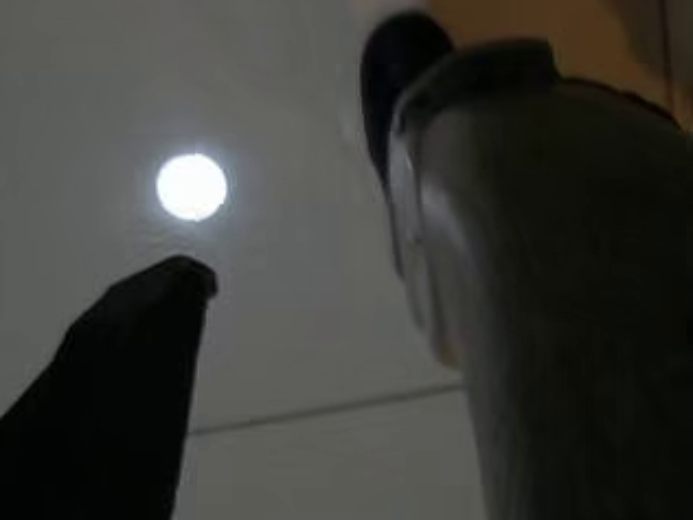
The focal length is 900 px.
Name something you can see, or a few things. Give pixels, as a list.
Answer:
- tiled floor [36,80]

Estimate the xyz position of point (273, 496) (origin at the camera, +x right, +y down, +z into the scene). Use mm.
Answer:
(-52, 169, 669)

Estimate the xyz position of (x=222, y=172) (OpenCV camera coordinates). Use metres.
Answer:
(-0.082, -0.061, 0.596)

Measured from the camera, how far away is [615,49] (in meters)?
0.57

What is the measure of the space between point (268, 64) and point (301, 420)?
0.26 metres

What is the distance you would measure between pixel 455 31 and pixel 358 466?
0.32m

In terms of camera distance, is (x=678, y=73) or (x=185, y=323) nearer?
(x=185, y=323)

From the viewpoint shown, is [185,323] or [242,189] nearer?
[185,323]

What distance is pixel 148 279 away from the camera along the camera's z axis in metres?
0.10

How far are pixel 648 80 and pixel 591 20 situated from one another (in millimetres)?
58

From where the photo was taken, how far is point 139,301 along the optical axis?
9.7 cm

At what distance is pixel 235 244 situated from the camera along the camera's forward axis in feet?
2.01

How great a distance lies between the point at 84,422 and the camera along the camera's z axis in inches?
3.29

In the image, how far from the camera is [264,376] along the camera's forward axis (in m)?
0.64

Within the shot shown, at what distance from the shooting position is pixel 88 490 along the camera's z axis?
8.0cm

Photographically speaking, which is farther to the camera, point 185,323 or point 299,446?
point 299,446

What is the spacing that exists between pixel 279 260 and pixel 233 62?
0.14 meters

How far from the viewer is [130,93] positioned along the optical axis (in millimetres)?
580
